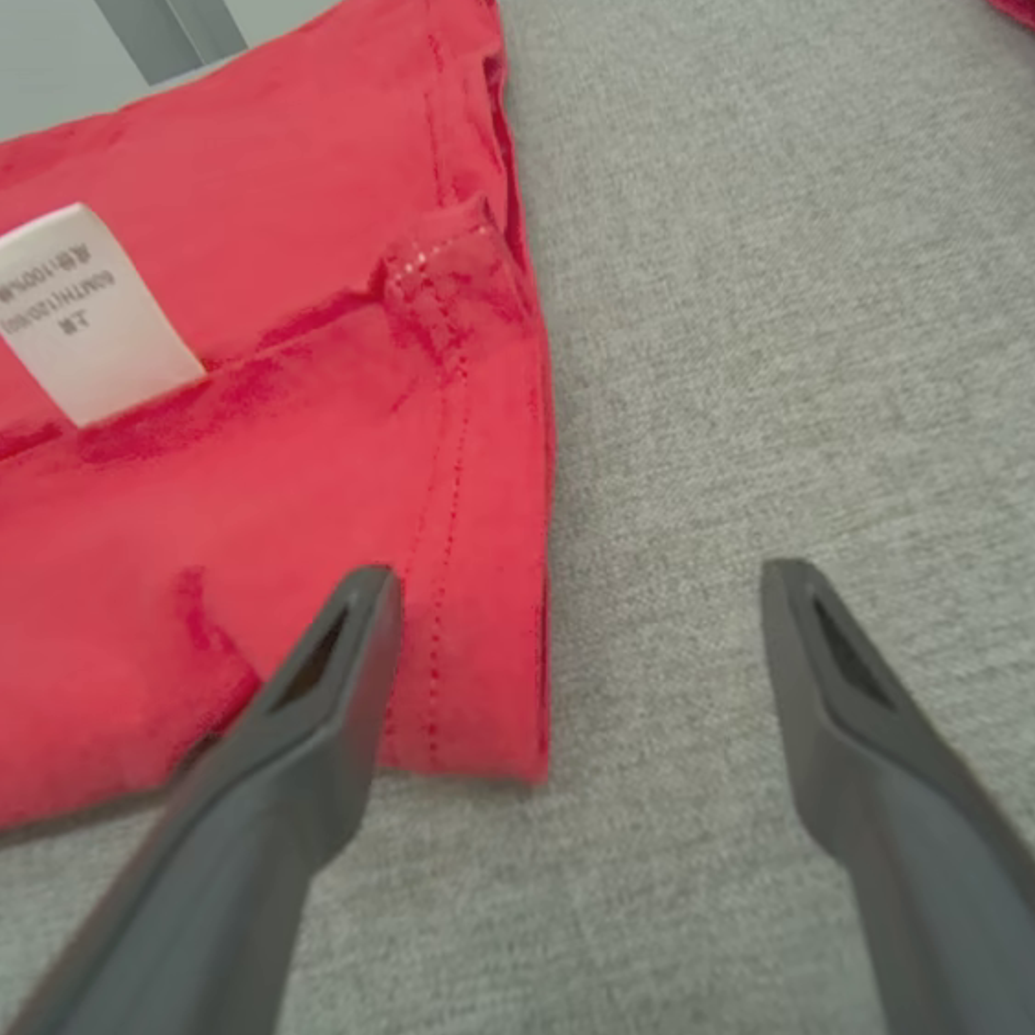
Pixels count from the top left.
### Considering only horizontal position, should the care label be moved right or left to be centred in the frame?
right

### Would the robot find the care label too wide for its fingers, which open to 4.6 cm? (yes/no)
no

